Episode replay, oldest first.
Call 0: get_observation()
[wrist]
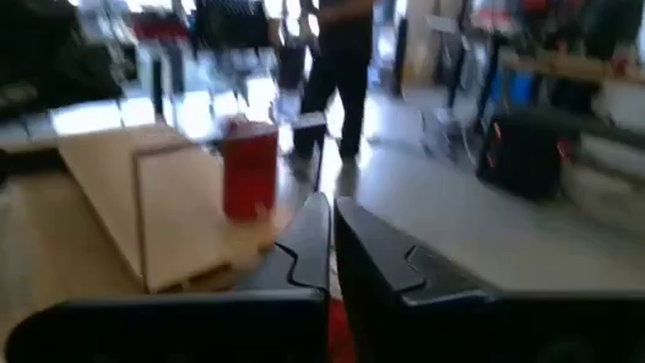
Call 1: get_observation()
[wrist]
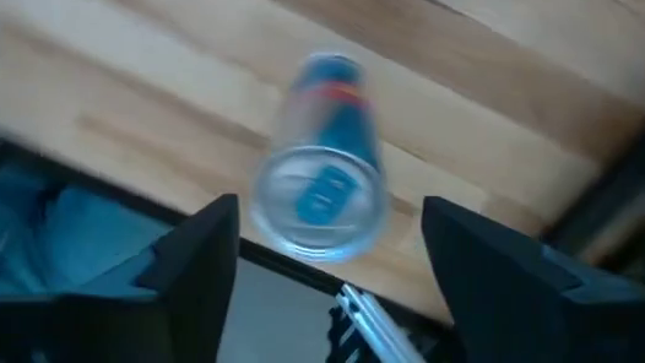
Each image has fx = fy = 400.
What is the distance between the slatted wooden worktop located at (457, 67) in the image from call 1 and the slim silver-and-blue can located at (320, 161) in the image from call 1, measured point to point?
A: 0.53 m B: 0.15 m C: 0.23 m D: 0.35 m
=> B
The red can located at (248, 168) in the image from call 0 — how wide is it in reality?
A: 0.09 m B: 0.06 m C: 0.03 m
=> B
